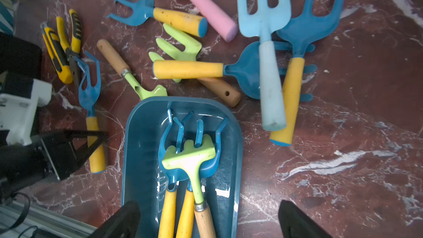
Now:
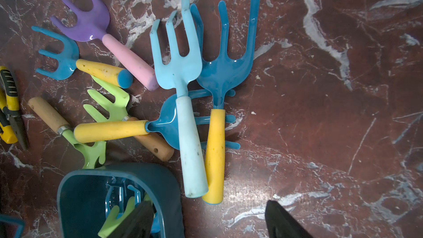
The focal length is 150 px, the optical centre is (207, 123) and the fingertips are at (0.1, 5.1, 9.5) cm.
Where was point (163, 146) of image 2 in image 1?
[233, 91]
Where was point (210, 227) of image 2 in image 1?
[262, 179]
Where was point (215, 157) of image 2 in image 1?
[293, 100]
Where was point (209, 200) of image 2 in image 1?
[281, 138]
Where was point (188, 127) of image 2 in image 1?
[274, 67]
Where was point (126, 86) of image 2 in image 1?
[202, 35]
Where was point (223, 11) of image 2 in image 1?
out of view
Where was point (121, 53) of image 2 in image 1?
[204, 3]
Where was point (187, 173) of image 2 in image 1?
[270, 105]
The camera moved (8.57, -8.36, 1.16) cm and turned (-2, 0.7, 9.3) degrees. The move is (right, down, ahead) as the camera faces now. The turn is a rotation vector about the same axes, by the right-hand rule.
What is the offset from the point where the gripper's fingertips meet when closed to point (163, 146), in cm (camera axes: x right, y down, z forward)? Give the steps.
In image 1: (233, 91)
Lens distortion: small
With the camera's turn undone = (233, 91) rotated by (2, -0.7, -9.3) degrees = (225, 82)
Parallax in y = 82 − 146 = -64 px
Pixels from centre = 82 − 123 = -41 px
Depth = (focal length × move down − pixels from centre × move ahead) ÷ parallax = (150 × (-8.36) − (-41) × 1.16) ÷ (-64) = (-1254 − (-47.56)) ÷ (-64) = -1206.44 ÷ (-64) = 18.9 cm
Right of the camera ≈ -5.6 cm
Down from the camera ≈ 2.7 cm
Offset = (right, down, depth) − fingertips = (-5.6, 2.7, 18.9) − (0.1, 5.1, 9.5) = (-5.7, -2.4, 9.4) cm
Between the fingers? no
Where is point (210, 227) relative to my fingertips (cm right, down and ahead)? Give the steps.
In image 1: (262, 179)
Lens distortion: small
With the camera's turn undone = (262, 179) rotated by (2, -0.7, -9.3) degrees = (267, 164)
Parallax in y = 164 − 227 = -63 px
Pixels from centre = 164 − 123 = 41 px
Depth = (focal length × move down − pixels from centre × move ahead) ÷ parallax = (150 × (-8.36) − 41 × 1.16) ÷ (-63) = (-1254 − 47.56) ÷ (-63) = -1301.56 ÷ (-63) = 20.7 cm
Right of the camera ≈ 0.4 cm
Down from the camera ≈ 13.4 cm
Offset = (right, down, depth) − fingertips = (0.4, 13.4, 20.7) − (0.1, 5.1, 9.5) = (0.3, 8.3, 11.2) cm
Between the fingers? no
